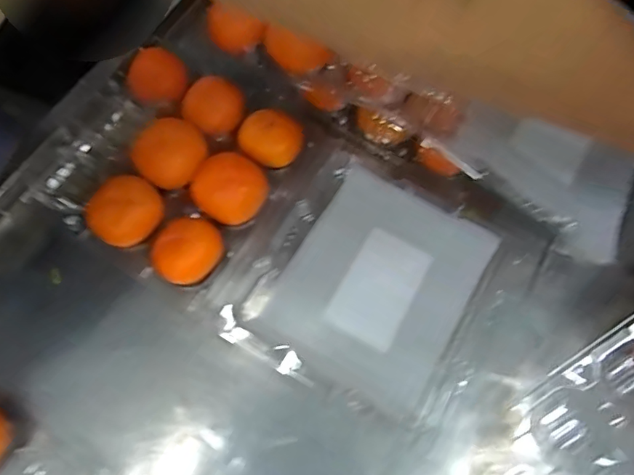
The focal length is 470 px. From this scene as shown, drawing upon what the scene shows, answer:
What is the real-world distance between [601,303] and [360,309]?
0.241 m

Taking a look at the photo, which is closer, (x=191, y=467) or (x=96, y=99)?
(x=191, y=467)

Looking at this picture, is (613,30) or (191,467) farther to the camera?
(191,467)

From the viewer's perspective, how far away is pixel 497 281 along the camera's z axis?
1.381 ft

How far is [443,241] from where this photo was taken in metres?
0.427

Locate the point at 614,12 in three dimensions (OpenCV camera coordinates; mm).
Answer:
(147, -111, 234)

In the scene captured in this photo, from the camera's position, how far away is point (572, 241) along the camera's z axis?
1.146 feet

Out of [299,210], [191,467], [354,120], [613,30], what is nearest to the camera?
[613,30]

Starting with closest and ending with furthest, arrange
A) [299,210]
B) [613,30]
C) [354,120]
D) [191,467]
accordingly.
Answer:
[613,30], [191,467], [299,210], [354,120]

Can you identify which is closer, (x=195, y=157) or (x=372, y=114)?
(x=195, y=157)

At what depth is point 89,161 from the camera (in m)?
0.426

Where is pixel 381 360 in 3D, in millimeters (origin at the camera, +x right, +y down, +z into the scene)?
(53, 101, 389)

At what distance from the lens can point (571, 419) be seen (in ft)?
1.263

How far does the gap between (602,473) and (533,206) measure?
217 mm

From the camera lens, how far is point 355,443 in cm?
37.0

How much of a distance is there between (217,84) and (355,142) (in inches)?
5.51

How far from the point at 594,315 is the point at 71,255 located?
48.3cm

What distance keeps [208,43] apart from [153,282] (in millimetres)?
258

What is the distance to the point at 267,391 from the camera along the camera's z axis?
0.386 metres

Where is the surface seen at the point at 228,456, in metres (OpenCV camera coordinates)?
(-0.069, 0.171, 0.369)

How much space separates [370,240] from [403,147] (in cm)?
9.5

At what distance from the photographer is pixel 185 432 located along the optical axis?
14.70 inches

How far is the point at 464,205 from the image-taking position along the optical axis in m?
0.427
